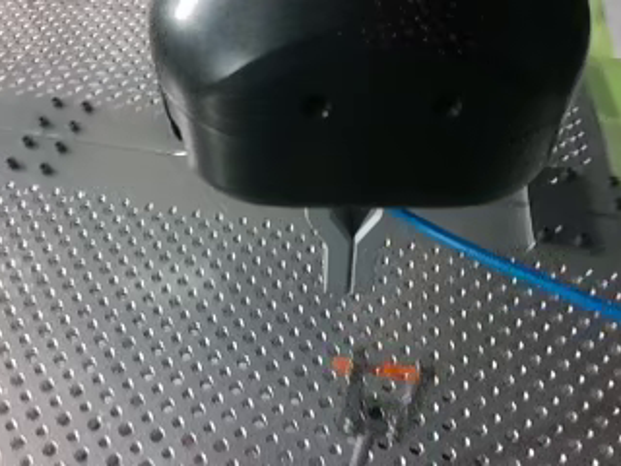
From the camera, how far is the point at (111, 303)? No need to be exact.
42 cm
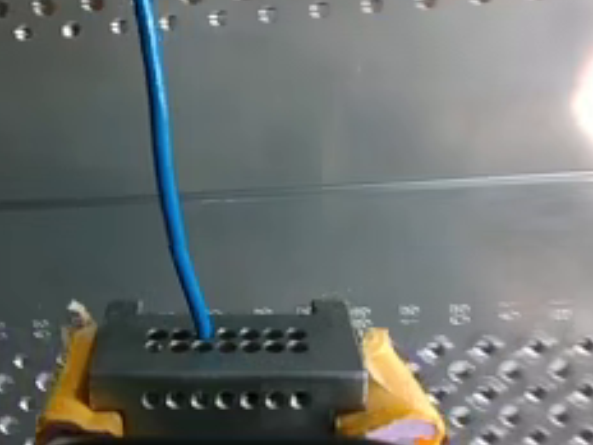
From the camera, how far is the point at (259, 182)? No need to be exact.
32 cm
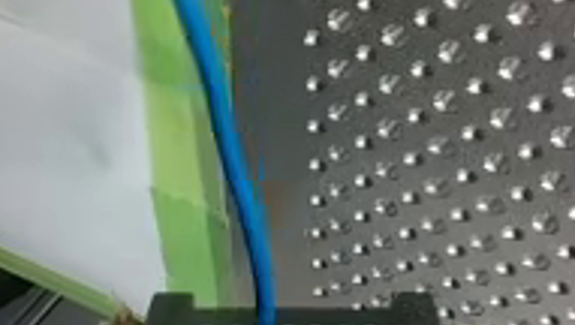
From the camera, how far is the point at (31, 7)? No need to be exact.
40 cm
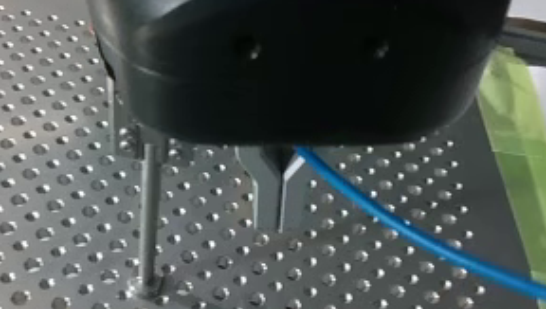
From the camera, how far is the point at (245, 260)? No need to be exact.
32 cm
